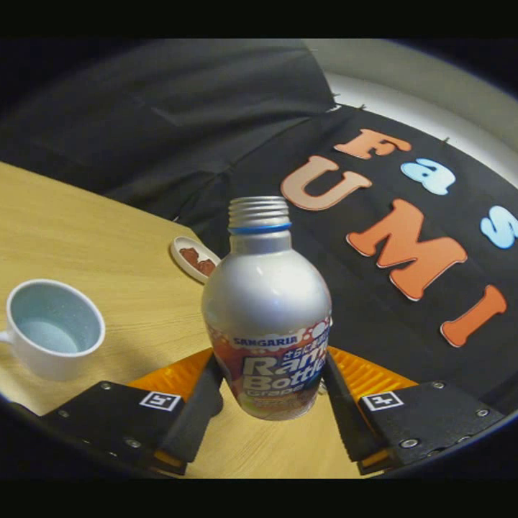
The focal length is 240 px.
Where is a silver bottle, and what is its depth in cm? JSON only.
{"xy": [267, 302], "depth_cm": 9.2}
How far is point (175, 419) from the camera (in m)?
0.062
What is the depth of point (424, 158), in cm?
67.0
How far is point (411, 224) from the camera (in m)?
0.680
